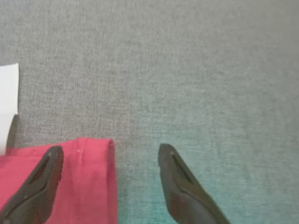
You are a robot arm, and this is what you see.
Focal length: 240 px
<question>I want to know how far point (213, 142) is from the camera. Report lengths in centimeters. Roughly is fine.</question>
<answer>14</answer>
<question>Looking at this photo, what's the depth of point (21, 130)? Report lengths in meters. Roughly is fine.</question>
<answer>0.11</answer>
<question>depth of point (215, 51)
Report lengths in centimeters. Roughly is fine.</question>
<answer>17</answer>
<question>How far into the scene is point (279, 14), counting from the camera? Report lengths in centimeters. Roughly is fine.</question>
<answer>22</answer>
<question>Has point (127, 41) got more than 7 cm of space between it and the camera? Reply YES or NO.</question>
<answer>YES</answer>
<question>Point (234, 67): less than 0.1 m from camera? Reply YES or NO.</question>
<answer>NO</answer>
